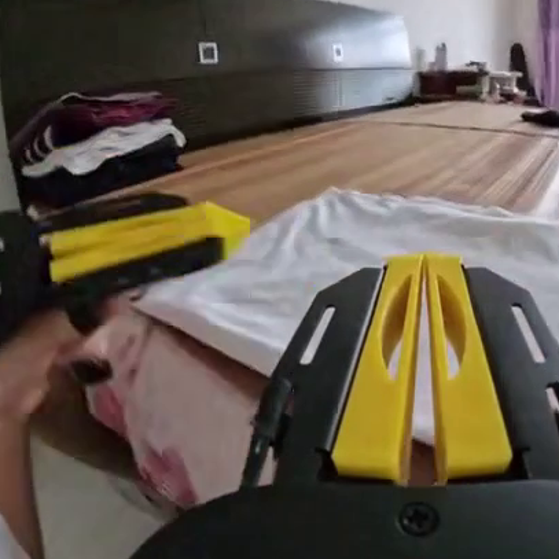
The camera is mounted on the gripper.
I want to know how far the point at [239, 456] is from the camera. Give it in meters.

0.283m

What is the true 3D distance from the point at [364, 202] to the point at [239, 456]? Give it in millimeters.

444mm

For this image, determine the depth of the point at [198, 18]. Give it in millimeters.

1339mm

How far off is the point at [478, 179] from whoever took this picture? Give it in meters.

0.656m

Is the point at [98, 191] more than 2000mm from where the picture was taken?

no

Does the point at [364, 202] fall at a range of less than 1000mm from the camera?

yes

